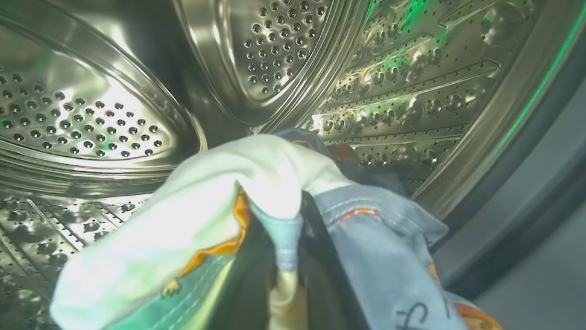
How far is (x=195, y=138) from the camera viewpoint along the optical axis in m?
0.383

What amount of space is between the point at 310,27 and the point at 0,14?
0.974 feet

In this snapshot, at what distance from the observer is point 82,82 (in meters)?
0.306

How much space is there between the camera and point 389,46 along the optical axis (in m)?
0.287

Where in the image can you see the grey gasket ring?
[573,146]

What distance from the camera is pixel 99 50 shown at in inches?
11.33

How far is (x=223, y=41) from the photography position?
31.7cm

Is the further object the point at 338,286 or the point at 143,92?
the point at 143,92

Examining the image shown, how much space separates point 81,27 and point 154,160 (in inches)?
6.59

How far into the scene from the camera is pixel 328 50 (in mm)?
354

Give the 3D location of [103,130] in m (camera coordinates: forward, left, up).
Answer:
(0.344, 0.223, 0.041)

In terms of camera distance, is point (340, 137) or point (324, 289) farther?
point (340, 137)

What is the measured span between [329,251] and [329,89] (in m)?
0.313

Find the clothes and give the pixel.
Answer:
[181, 225]

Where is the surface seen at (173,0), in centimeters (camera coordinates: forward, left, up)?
(26.8, 11.4, 15.6)

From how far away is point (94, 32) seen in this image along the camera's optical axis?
273 millimetres

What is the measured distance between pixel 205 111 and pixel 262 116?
7.3cm

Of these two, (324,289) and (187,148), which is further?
(187,148)

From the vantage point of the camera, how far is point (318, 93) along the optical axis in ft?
1.225
